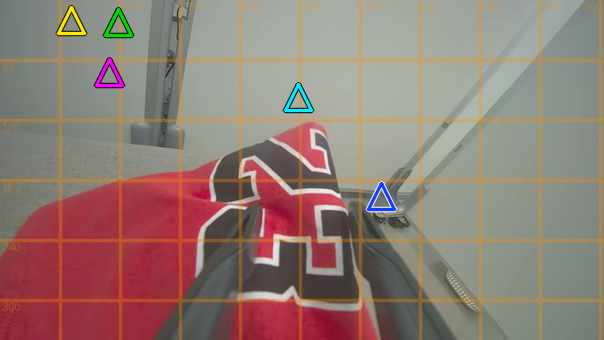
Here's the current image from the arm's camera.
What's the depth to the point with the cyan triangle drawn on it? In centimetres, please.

about 60.8cm

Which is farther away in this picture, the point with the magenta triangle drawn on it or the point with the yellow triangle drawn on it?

the point with the magenta triangle drawn on it

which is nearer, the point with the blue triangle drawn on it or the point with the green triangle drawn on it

the point with the green triangle drawn on it

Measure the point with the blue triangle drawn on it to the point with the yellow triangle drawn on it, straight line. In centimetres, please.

about 108.4cm

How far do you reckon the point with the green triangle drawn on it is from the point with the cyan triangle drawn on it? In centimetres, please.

about 38.3cm

